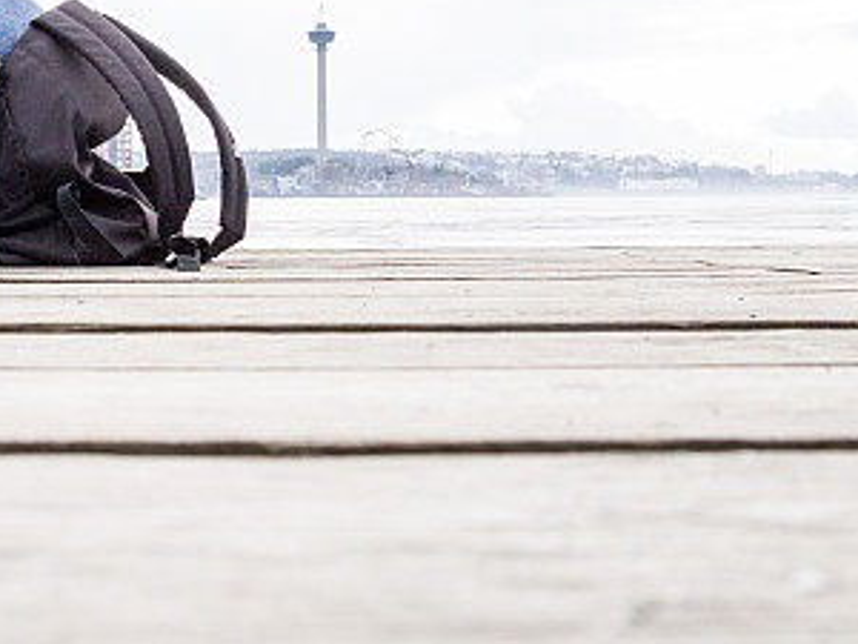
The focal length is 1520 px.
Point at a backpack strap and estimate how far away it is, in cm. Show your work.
Position in the image: (218, 135)
Edges: (110, 15), (241, 241)
Size in pixels = √((241 − 110)² + (241 − 15)²) = 261 px
Real size ≈ 31.3 cm
Distance = focal length × real size / size in pixels = 1520 × 31.3 / 261 = 182.3 cm
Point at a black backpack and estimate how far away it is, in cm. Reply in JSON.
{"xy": [67, 167], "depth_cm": 174.6}
